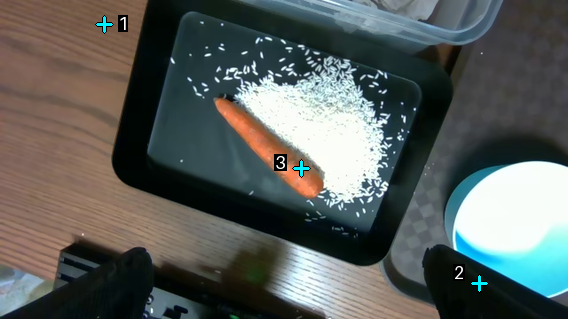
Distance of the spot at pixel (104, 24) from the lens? About 29.1 cm from the camera.
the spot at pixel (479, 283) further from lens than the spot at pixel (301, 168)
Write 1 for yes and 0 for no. 0
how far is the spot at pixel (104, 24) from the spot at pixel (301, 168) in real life Best guess: 24.9 cm.
